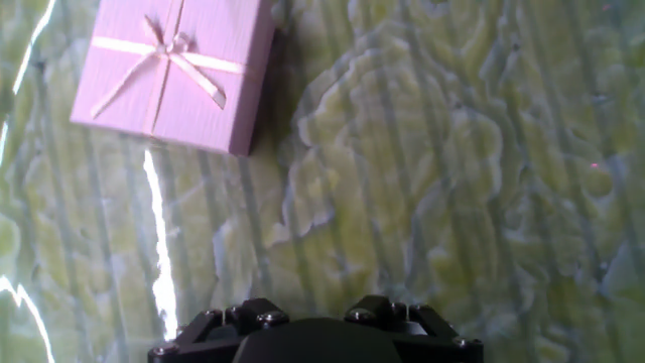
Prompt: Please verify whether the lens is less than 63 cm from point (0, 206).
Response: Yep.

